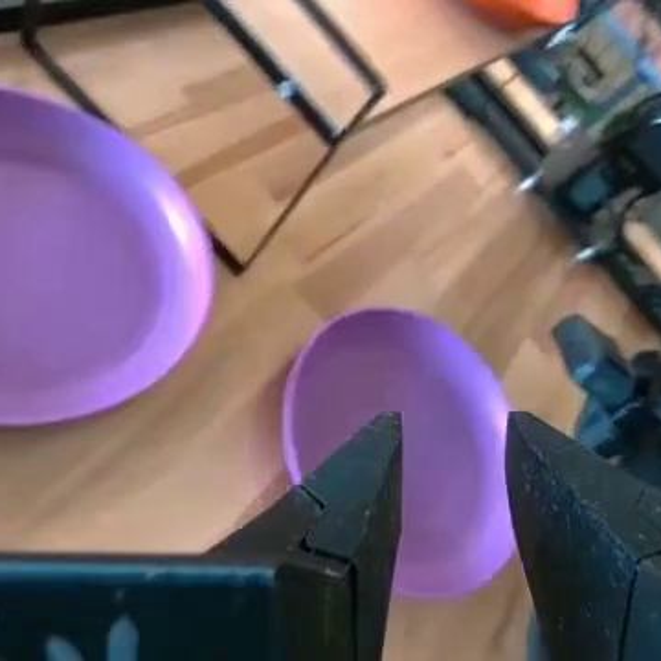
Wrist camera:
Q: The purple plate at (13, 257), left or right of the fingertips, and how much?
[A] right: 8.7 inches
[B] left: 8.7 inches
A: B
Q: Forward gap along the approach axis between gripper tips and the purple plate at (13, 257)?
[A] 8.4 inches
[B] 14.2 inches
A: A
